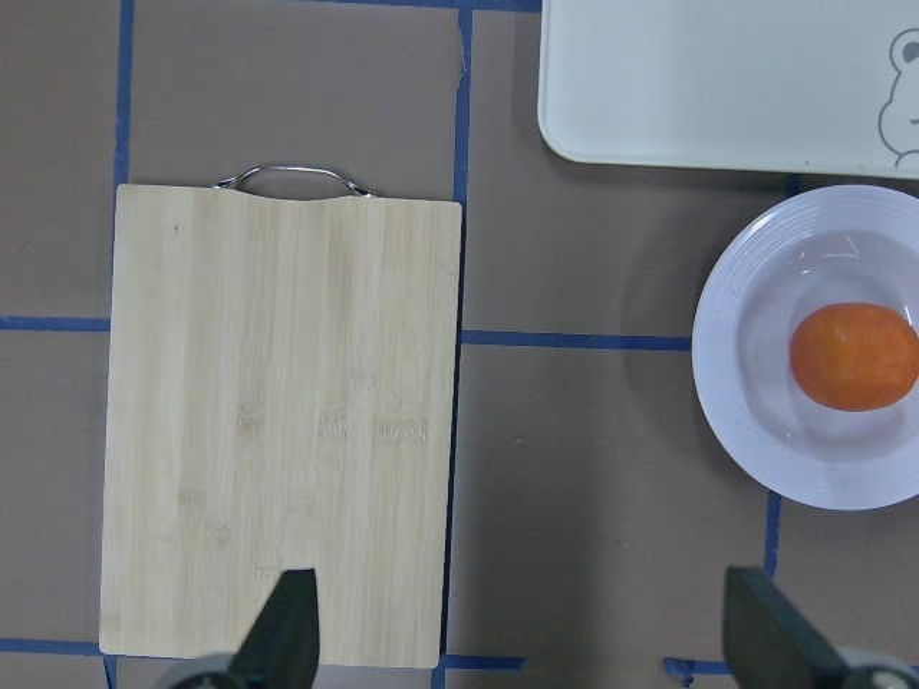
<question>What's the left-right separation from the fingertips to the white round plate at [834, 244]? I need it in inches. Round it. Format: JSON Use signs: + is right.</question>
<answer>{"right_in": 10}</answer>
<question>Relative to my gripper, is the orange on the left or the right? Format: JSON</question>
<answer>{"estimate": "right"}</answer>
<question>wrist cam: the orange above or below the jaws' center line, how far
I need it in inches. Round it. Format: JSON Count down as positive.</question>
<answer>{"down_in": -1}</answer>
